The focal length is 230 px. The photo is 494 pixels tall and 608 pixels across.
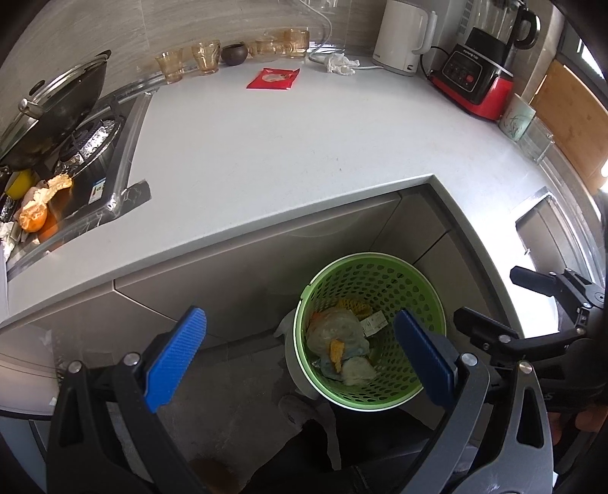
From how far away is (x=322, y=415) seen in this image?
0.828 meters

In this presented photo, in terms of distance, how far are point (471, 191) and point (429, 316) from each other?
0.773ft

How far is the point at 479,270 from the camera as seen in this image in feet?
0.852

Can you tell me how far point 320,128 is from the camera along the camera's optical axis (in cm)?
32.1

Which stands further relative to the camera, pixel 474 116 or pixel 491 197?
pixel 474 116

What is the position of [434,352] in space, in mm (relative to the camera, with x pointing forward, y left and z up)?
(72, -51, -40)

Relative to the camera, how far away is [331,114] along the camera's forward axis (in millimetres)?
344

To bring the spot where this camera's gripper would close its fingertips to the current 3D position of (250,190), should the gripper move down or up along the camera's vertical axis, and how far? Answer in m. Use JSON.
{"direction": "up", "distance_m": 0.099}

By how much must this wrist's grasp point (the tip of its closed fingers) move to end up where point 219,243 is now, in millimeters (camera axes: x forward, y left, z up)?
(141, 96, 39)

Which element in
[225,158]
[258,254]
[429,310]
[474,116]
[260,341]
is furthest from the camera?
[260,341]

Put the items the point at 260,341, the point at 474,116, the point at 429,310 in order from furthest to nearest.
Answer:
the point at 260,341 > the point at 474,116 > the point at 429,310

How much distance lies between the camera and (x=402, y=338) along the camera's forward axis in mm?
96

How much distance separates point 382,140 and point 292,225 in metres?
0.196

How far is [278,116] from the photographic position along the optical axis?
334 mm

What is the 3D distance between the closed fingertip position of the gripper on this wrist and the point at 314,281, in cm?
24.4

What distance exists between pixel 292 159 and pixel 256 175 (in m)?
0.052

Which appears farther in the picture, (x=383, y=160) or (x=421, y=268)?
(x=421, y=268)

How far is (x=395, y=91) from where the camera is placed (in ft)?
1.414

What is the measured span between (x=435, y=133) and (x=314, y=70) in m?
0.333

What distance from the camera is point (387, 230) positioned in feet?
1.425

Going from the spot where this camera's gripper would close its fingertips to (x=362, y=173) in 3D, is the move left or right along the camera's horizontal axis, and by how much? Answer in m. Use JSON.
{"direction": "right", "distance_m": 0.079}

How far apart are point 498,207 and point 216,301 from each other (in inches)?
21.04

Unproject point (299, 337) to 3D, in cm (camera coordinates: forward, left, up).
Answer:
(33.1, 0.1, -13.4)

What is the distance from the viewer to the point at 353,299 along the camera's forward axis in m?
0.556

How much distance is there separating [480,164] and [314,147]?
0.322m

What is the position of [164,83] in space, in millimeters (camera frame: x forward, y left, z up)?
(439, 367, 445)

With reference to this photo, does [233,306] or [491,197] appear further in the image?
[233,306]
